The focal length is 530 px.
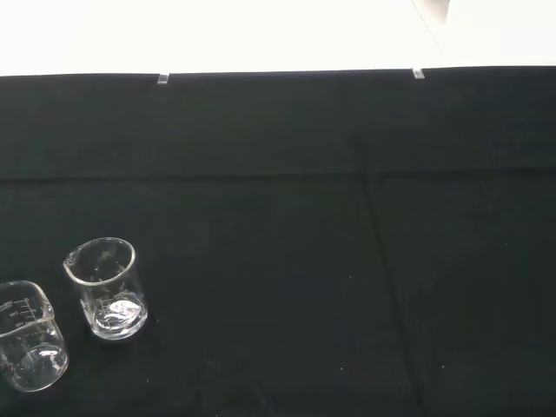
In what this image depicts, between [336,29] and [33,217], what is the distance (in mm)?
718

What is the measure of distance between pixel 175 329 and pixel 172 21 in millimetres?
708

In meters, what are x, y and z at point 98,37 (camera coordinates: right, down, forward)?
(-0.363, -0.343, 1.068)

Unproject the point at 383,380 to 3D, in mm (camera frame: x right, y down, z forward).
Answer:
(108, 180, 560)

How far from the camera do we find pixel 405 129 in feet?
3.041

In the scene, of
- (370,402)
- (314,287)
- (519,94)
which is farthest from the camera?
(519,94)

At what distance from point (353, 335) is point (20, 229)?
464 millimetres

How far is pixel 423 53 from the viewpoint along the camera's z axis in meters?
1.137

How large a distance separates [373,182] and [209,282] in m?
0.309

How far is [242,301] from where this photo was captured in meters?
0.634

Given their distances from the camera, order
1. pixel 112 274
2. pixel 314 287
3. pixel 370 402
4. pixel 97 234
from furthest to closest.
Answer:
pixel 97 234
pixel 314 287
pixel 112 274
pixel 370 402

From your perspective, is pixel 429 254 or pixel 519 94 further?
pixel 519 94

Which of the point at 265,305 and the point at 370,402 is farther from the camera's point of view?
the point at 265,305

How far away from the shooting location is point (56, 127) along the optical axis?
91.4cm

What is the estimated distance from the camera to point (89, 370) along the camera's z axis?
0.563m

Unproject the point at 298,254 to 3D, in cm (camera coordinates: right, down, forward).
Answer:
(2.3, 6.0, 69.3)

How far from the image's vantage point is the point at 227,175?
32.29 inches

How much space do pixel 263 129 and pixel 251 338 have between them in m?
0.434

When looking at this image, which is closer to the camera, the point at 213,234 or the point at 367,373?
the point at 367,373

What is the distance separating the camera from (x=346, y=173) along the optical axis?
82.9cm

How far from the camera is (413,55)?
3.735 ft

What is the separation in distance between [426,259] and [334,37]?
0.620 m

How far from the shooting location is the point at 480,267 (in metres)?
0.683
